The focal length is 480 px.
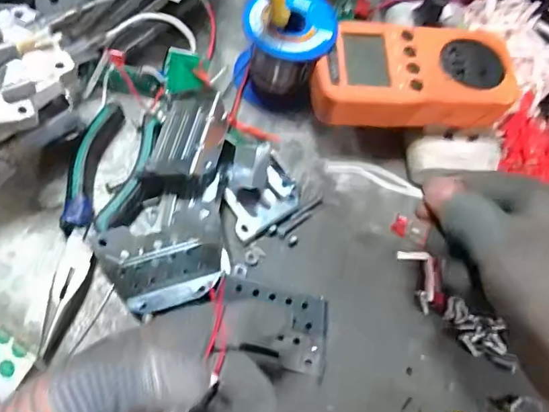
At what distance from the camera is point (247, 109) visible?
0.357 meters

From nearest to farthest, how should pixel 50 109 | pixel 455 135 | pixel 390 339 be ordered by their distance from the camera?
pixel 50 109 < pixel 390 339 < pixel 455 135

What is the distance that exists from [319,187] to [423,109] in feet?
0.273

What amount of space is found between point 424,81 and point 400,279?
0.416ft

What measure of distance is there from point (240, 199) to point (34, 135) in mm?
133

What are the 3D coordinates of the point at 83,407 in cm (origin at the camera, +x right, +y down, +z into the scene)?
(-6.4, 6.7, 16.2)

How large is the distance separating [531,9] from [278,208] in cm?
26.9

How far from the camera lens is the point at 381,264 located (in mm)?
328

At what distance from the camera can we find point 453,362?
31.1 cm

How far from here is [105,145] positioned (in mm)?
318

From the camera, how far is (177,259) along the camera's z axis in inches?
11.02

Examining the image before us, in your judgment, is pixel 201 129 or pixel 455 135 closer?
pixel 201 129

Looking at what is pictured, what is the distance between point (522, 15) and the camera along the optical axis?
400mm

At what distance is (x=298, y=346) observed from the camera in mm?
290

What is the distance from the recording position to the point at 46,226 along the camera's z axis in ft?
0.960

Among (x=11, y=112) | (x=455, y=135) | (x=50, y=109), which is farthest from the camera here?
(x=455, y=135)

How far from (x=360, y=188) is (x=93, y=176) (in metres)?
0.183

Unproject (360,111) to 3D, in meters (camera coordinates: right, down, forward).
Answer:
(0.054, -0.061, 0.315)

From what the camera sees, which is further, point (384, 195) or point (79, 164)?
point (384, 195)

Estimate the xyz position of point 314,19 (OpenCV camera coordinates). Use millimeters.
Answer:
(26, -125, 320)

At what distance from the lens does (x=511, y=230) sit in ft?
0.758

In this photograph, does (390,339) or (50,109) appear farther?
(390,339)
